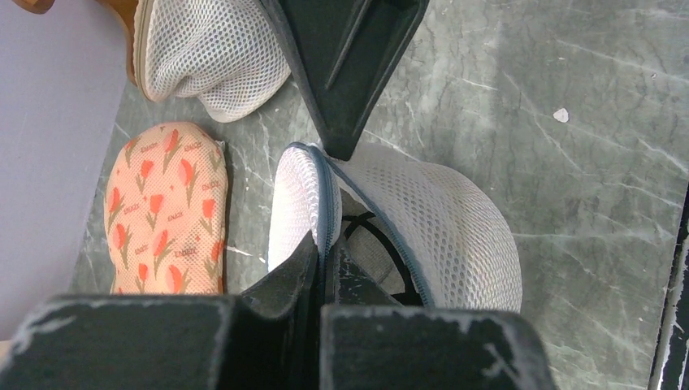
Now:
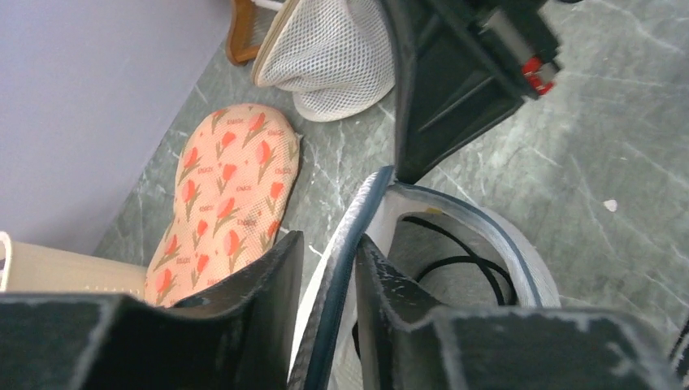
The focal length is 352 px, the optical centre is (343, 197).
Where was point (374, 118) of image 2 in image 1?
[292, 99]
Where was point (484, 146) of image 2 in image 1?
[410, 93]
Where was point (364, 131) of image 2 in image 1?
[285, 117]
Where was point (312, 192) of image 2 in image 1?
[249, 199]
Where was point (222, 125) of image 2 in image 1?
[136, 155]
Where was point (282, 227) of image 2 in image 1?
[229, 246]
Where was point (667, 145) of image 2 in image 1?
[605, 27]
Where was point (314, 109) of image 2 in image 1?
[222, 108]
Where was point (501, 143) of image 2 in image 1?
[427, 84]
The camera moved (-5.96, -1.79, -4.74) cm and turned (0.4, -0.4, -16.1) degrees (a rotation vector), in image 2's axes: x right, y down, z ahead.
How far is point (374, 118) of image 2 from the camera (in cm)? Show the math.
In image 1: (292, 99)
Lens distortion: small
With the camera's turn undone = (292, 99) rotated by (-0.4, 0.4, 16.1) degrees = (323, 92)
Parallax in x = 323 - 374 = -51 px
Pixels from centre = 323 - 343 = -20 px
Depth = (focal length * move right - pixels from centre * move ahead) / parallax = (352 * (-5.96) - (-20) * (-4.74)) / (-51) = (-2097.92 - 94.8) / (-51) = -2192.72 / (-51) = 43.0 cm
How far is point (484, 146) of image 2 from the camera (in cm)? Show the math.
In image 1: (410, 93)
Lens distortion: small
With the camera's turn undone = (410, 93) rotated by (-0.4, 0.4, 16.1) degrees = (438, 118)
Parallax in x = 438 - 484 = -46 px
Pixels from centre = 438 - 343 = 95 px
Depth = (focal length * move right - pixels from centre * move ahead) / parallax = (352 * (-5.96) - 95 * (-4.74)) / (-46) = (-2097.92 - (-450.3)) / (-46) = -1647.62 / (-46) = 35.8 cm
